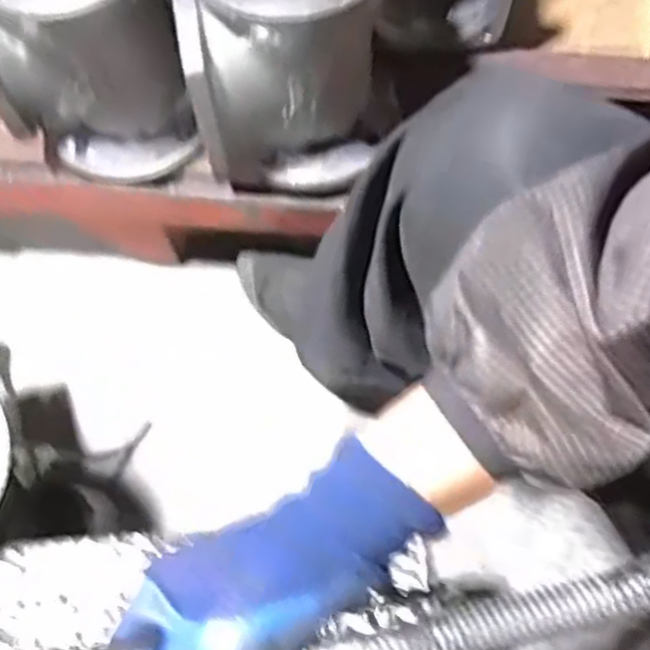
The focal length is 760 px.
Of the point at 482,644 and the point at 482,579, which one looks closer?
the point at 482,644

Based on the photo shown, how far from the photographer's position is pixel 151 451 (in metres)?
0.77

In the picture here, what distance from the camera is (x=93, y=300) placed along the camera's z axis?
87.7 centimetres

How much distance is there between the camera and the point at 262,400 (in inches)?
30.43

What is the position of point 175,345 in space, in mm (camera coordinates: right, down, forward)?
(-162, 27, 836)

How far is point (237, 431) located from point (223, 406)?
36 millimetres

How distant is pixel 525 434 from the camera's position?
275 mm

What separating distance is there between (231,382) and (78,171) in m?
0.26

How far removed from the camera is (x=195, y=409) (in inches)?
30.99

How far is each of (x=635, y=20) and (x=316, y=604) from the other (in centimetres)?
79.6

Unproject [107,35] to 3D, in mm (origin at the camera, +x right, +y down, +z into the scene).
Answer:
(-182, -237, 685)

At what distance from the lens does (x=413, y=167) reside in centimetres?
37.3

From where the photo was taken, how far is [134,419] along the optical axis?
0.79 metres

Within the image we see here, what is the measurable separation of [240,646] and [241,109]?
52.8cm

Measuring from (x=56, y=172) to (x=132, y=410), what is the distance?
248mm

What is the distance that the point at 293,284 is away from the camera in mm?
801

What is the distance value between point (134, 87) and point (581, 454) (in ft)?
1.94

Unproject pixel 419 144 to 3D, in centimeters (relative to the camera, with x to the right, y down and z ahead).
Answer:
(4.4, -8.2, 37.1)

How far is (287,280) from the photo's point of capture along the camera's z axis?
2.641ft
